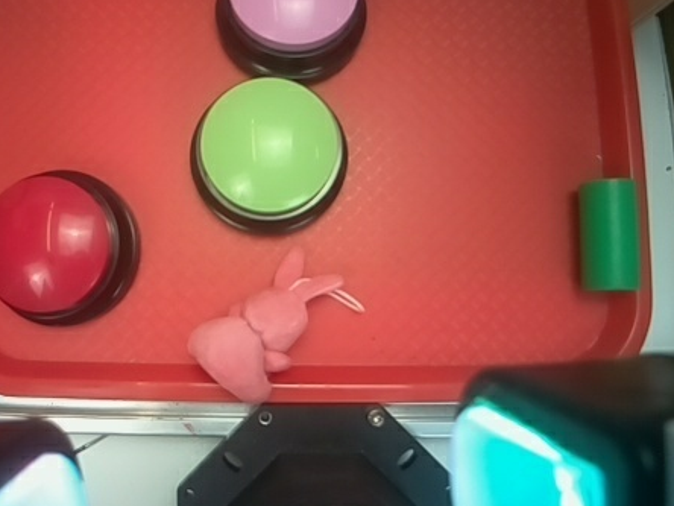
Input: So how far away from us is the spot at pixel (333, 11) in this picture? In centimeters, please. No need to be exact. Tell me briefly.
Output: Roughly 27 cm from the viewpoint.
Input: From the red button at (46, 243), how far is the spot at pixel (123, 84)? In centimeters, please. No need to be exact. Tell me briefly.
Output: ~11 cm
Input: Compute the depth of the red button at (46, 243) in camera coordinates. In centimeters, please. No need to be exact. Tell me briefly.
Output: Maybe 23 cm.
Input: What distance separates the spot at pixel (37, 322) from the camera? In centimeters, please. No need to be exact. Tell me briefly.
Output: 25 cm from the camera.
Input: Depth of the spot at pixel (123, 84) from the viewer? In centimeters, please. No need to be exact. Tell me briefly.
Output: The spot at pixel (123, 84) sits about 28 cm away.
Input: Find the depth of the spot at pixel (219, 2). In centimeters, please. No need to be exact. Tell me briefly.
Output: Close to 28 cm.
